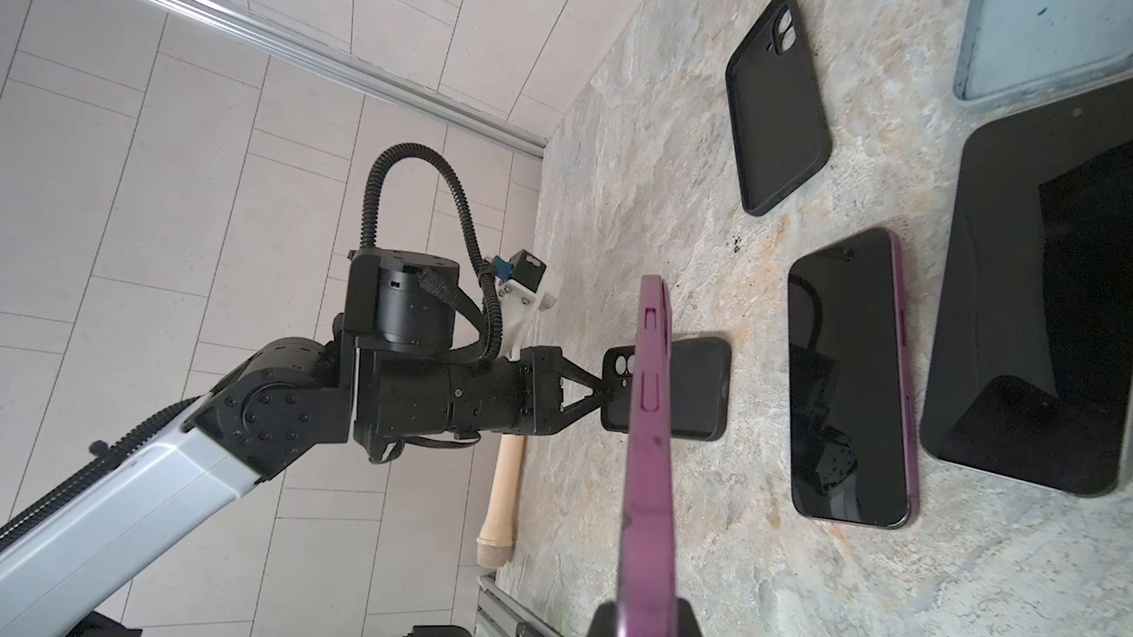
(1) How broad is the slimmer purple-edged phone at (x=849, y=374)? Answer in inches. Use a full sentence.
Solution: Width-wise, the slimmer purple-edged phone at (x=849, y=374) comes in at 2.7 inches.
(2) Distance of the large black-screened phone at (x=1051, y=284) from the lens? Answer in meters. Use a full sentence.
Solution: From where the picture was taken, the large black-screened phone at (x=1051, y=284) is about 0.192 meters away.
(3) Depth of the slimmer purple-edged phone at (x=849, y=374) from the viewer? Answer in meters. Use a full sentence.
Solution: The depth of the slimmer purple-edged phone at (x=849, y=374) is 0.263 meters.
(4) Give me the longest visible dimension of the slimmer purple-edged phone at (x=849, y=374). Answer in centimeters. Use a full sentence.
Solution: Taking its longest dimension, the slimmer purple-edged phone at (x=849, y=374) measures about 14.5 centimeters.
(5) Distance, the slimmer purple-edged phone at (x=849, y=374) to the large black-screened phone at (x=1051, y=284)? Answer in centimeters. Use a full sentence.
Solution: The segment joining the slimmer purple-edged phone at (x=849, y=374) and the large black-screened phone at (x=1051, y=284) has a length of 9.3 centimeters.
